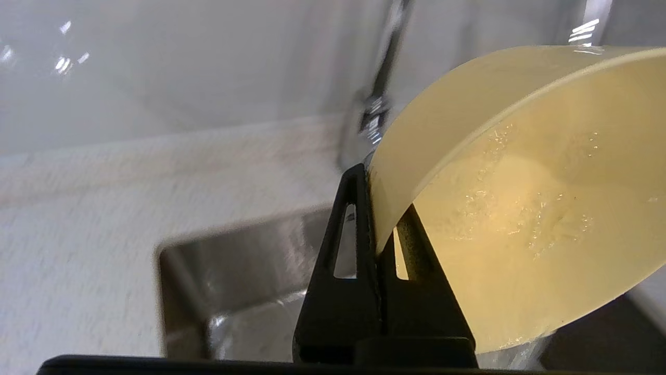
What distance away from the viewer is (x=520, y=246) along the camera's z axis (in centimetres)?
17.8

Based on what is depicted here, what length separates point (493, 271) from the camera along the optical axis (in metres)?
0.180

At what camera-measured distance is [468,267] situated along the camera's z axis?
0.182 metres

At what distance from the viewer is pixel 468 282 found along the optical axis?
18.1 cm
